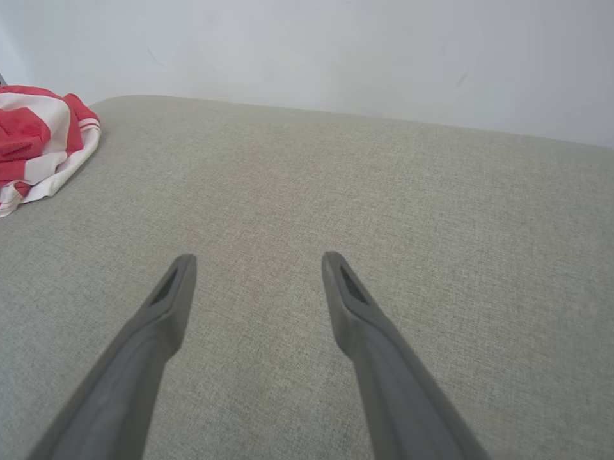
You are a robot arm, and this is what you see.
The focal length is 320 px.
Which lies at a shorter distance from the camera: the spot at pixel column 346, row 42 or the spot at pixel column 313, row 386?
The spot at pixel column 313, row 386.
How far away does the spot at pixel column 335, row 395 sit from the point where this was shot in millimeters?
About 156 millimetres.
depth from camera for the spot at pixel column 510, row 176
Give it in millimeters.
About 273 millimetres.
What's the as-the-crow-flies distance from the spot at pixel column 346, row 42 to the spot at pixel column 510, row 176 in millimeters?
About 344 millimetres.
